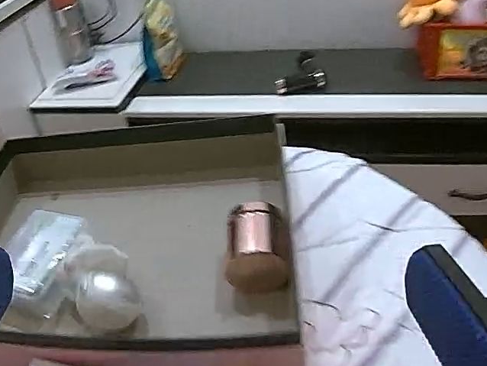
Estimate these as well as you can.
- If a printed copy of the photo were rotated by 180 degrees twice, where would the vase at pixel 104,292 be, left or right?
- Left
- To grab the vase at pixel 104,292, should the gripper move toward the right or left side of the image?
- Left
